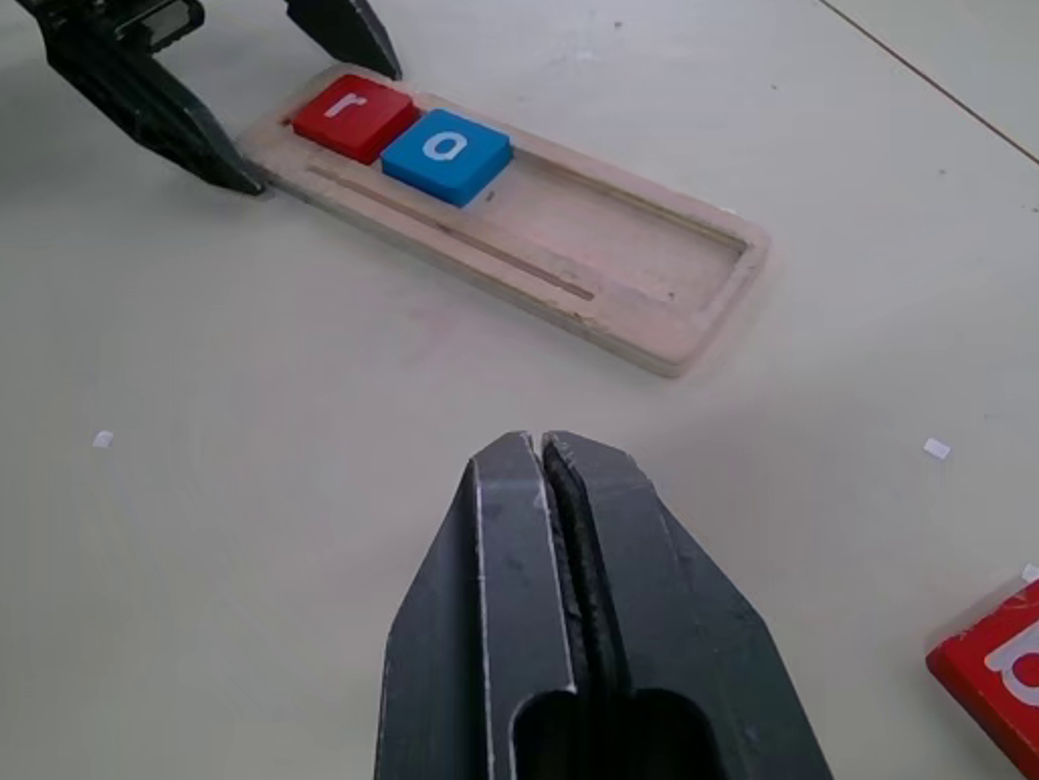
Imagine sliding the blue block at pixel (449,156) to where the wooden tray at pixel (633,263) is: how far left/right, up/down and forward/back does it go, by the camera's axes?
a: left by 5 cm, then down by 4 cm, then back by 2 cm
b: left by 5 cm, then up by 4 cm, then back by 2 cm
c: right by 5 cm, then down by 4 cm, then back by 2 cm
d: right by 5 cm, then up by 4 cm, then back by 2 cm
c: right by 5 cm, then down by 4 cm, then back by 2 cm
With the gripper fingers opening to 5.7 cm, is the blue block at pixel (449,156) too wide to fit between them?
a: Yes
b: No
b: No
